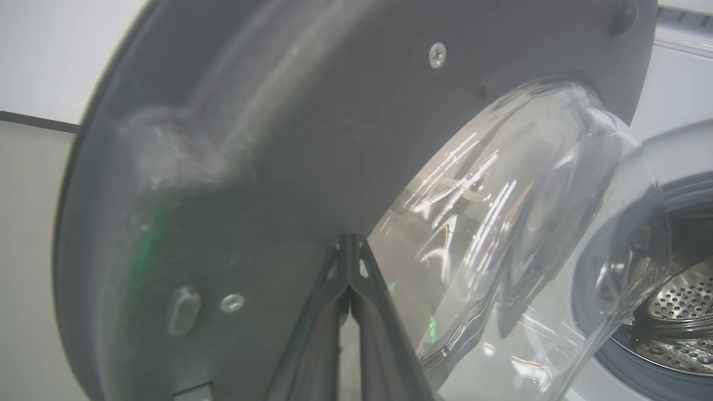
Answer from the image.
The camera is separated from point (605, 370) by 37 cm.
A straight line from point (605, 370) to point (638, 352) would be 5 cm long.
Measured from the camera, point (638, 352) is 35 cm away.
